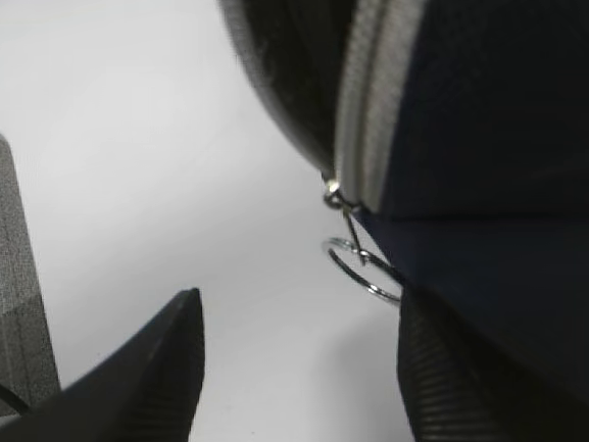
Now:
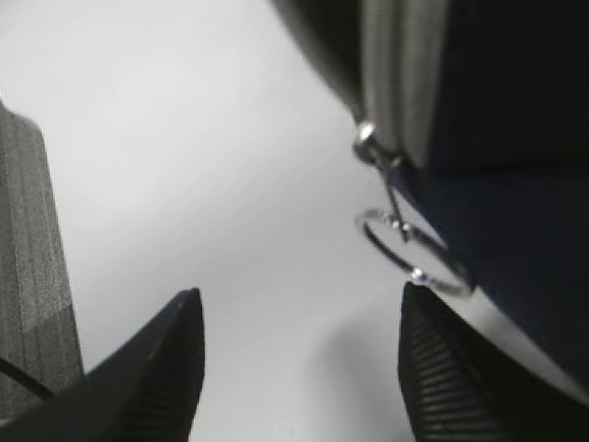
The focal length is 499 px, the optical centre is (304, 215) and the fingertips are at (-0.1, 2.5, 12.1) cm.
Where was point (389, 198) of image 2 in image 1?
[350, 232]
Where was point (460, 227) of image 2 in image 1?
[410, 257]
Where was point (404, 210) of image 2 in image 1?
[362, 241]
